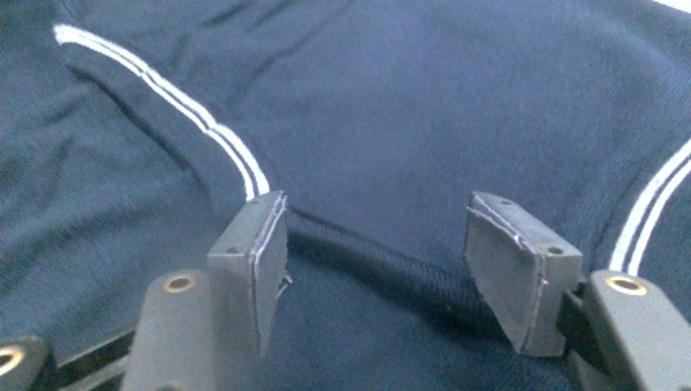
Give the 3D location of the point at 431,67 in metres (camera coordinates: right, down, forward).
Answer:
(0.043, -0.064, 0.177)

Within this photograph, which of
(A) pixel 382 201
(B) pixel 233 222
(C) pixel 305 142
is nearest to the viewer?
(B) pixel 233 222

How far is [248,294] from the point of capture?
0.070m

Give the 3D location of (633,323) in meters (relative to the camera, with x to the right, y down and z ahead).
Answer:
(0.047, 0.021, 0.057)

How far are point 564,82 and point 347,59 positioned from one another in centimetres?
10.7

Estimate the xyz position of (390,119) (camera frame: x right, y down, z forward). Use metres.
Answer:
(0.021, -0.034, 0.162)

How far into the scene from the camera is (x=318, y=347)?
95 millimetres

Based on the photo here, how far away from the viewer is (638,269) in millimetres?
107

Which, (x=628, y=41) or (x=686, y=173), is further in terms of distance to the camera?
(x=628, y=41)

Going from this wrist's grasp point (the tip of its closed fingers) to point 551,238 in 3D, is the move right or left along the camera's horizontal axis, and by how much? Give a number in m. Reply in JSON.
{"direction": "right", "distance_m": 0.035}

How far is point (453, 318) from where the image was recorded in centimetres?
9.5

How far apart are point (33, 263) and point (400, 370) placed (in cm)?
14.2

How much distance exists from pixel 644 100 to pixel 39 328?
0.247 meters

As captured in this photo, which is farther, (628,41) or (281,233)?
(628,41)

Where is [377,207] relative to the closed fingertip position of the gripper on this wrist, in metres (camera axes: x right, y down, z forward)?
(0.003, -0.002, 0.013)

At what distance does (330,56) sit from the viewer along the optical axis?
0.187 metres

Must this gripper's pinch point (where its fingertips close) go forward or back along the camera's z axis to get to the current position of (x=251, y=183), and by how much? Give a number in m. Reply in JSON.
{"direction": "forward", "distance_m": 0.024}

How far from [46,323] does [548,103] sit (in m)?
0.207

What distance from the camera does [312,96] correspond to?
0.172 m

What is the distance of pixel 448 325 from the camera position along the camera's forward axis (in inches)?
3.76

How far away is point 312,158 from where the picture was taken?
5.80 inches

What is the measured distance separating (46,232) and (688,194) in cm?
25.2

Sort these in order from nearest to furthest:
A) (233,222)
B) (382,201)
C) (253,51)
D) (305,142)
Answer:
1. (233,222)
2. (382,201)
3. (305,142)
4. (253,51)

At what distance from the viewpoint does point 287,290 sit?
107mm

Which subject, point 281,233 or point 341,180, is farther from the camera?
point 341,180

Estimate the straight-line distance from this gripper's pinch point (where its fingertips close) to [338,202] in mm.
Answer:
19

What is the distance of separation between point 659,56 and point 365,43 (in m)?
0.145
